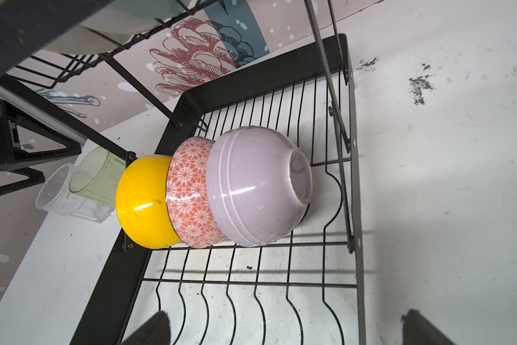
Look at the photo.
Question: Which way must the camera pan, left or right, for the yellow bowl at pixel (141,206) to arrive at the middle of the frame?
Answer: left

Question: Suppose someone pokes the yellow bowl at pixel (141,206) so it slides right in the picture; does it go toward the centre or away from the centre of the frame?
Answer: toward the centre

